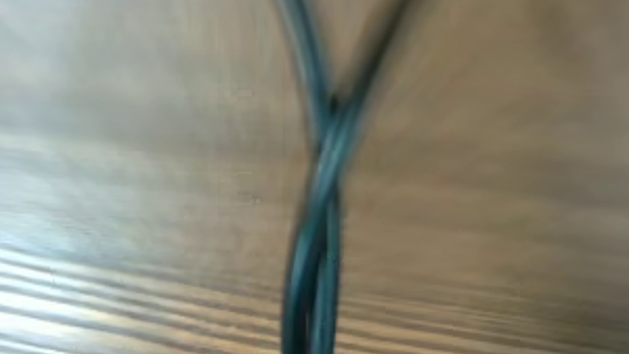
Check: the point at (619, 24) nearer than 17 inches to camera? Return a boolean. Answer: true
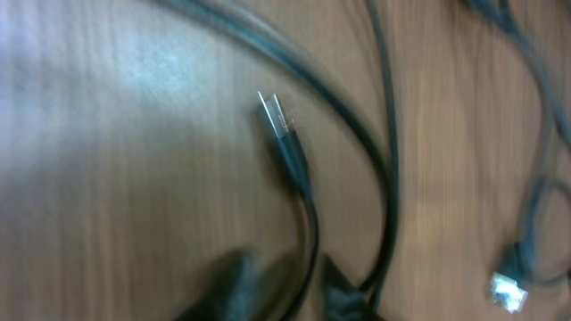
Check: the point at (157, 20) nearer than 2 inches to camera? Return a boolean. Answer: false
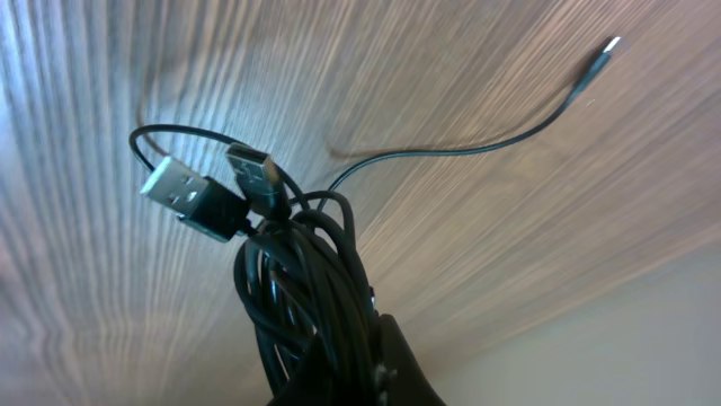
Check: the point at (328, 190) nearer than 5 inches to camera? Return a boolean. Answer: false
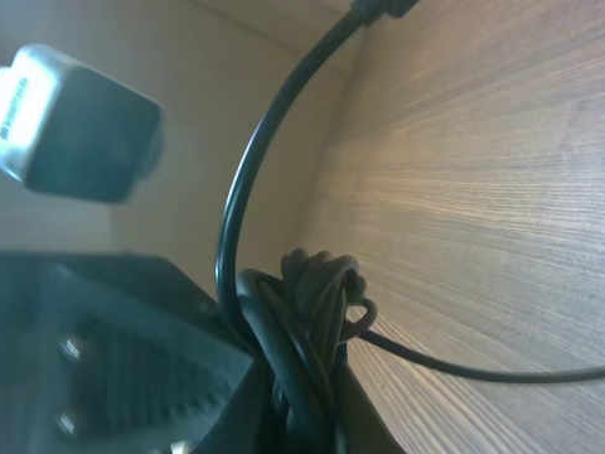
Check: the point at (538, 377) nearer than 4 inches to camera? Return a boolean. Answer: false
